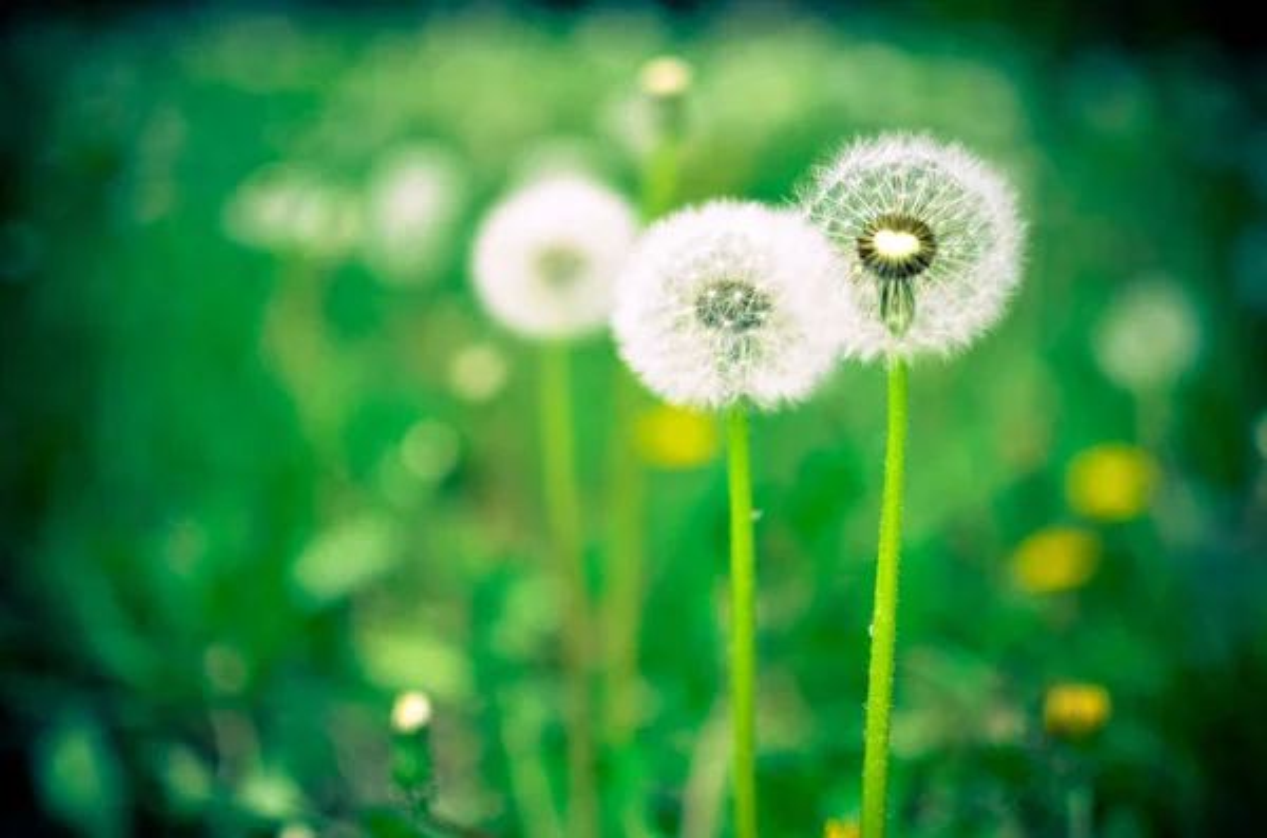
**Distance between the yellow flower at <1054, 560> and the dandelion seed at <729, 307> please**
8.7 in

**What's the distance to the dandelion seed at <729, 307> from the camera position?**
11.7 in

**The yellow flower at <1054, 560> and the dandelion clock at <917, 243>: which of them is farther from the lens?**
the yellow flower

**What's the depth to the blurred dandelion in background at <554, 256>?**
16.5 in

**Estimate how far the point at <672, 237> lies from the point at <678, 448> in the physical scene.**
10.2 in

